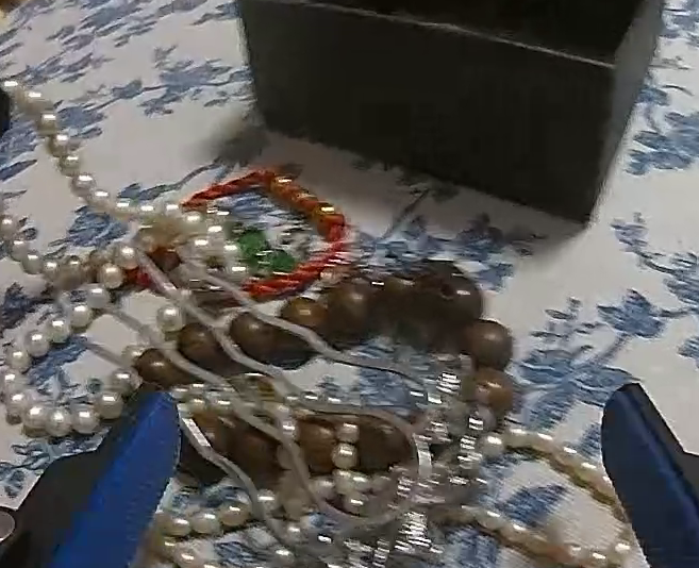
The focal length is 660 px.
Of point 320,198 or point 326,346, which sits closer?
point 326,346

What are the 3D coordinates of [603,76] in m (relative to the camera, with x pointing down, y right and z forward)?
(-0.053, 0.066, 0.154)

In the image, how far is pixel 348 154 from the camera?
228 millimetres

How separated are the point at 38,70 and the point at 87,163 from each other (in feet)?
0.351

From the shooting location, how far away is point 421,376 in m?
0.165

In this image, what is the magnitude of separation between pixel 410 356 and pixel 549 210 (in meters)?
0.070

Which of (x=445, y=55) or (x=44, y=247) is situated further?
(x=44, y=247)

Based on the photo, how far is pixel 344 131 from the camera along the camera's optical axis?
22.0 cm

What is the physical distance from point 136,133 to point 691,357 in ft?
0.709

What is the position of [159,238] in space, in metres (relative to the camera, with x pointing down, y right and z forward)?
(-0.013, -0.059, 0.196)

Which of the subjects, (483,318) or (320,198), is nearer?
(483,318)

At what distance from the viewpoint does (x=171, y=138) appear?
247mm

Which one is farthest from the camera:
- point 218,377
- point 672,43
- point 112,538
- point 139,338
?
point 672,43

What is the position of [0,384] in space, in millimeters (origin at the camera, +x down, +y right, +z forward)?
(31, -102, 172)

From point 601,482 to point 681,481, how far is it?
5.7 cm

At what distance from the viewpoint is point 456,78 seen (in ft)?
0.591

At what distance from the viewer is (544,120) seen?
0.175 metres

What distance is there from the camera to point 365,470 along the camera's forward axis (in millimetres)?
140

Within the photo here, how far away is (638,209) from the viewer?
19.6cm

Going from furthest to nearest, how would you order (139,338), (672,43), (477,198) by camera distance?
(672,43) > (477,198) > (139,338)

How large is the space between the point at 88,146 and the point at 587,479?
22.0cm

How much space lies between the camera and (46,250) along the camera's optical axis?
8.30 inches

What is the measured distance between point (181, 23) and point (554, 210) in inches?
8.95
